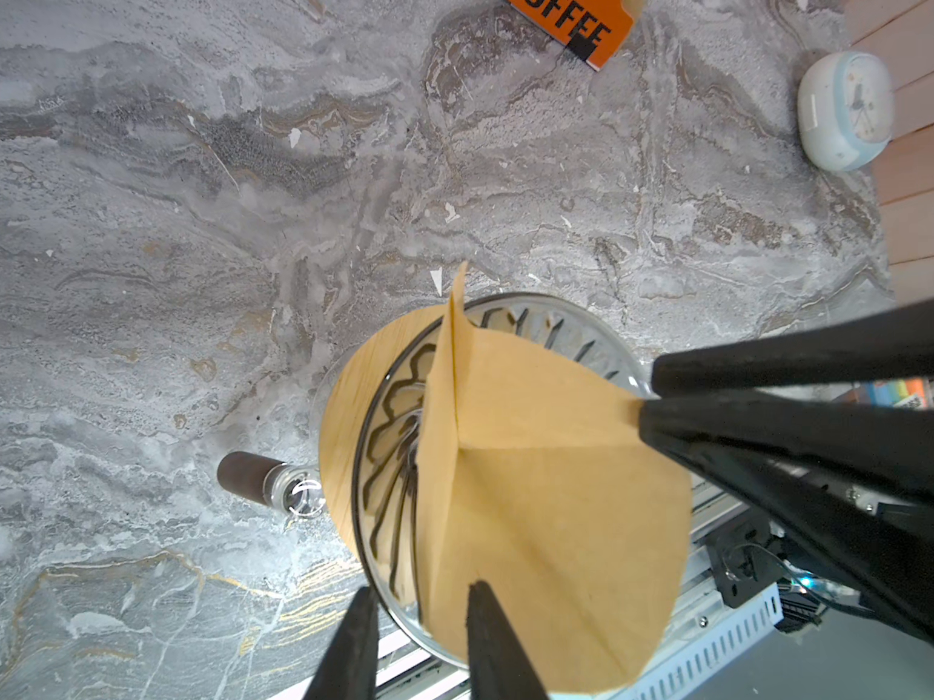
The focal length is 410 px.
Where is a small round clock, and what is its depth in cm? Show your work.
Pixel: (847, 92)
Opposite edges: (798, 111), (893, 111)
Span in pixels = 893 - 798 = 95 px
Real span ≈ 9.4 cm
Depth = focal length · real span / span in pixels = 410 · 9.4 / 95 = 40.6 cm
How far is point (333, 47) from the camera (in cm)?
28.4
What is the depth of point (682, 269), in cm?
37.8
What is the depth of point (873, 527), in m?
0.092
